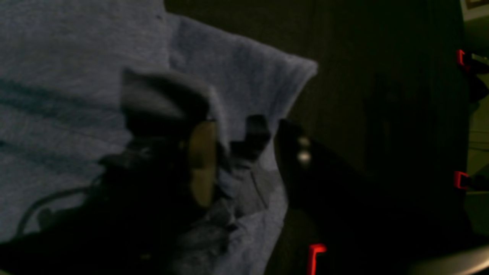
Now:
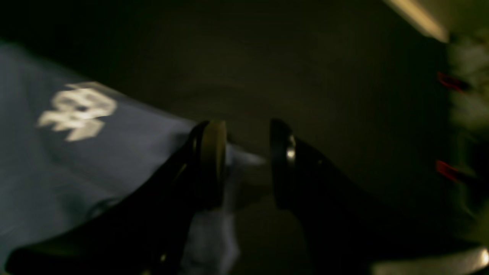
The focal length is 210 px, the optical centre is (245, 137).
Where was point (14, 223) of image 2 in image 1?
out of view
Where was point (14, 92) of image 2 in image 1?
out of view
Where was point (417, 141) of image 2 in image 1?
[436, 14]
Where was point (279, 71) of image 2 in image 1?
out of view
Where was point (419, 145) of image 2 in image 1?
[438, 20]
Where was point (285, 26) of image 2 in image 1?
out of view
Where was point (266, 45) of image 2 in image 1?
out of view
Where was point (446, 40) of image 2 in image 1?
out of view
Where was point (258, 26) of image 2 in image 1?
out of view
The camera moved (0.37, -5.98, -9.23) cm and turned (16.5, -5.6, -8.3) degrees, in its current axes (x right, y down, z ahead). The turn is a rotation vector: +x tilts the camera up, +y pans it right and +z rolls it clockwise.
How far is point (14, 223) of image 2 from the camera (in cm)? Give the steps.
Match in image 1: out of view, so can't triangulate
Estimated depth ~ 16.9 cm
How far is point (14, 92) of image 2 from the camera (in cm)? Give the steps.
Match in image 1: out of view, so can't triangulate
Estimated depth ~ 18.5 cm
